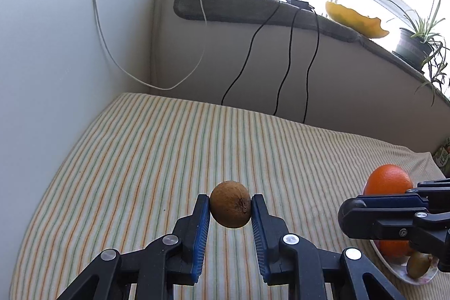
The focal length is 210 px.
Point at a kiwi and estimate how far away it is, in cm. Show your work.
Location: (229, 197)
Endpoints: (230, 180), (230, 227)
Apparent span = 227 - 180 = 47 px
True span ≈ 2.7 cm
Depth = focal length × true span / apparent span = 210 × 2.7 / 47 = 12.1 cm
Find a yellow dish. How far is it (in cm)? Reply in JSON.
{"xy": [366, 26], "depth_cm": 35.4}
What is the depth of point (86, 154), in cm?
20.4
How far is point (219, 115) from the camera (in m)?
0.314
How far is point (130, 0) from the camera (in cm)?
24.7
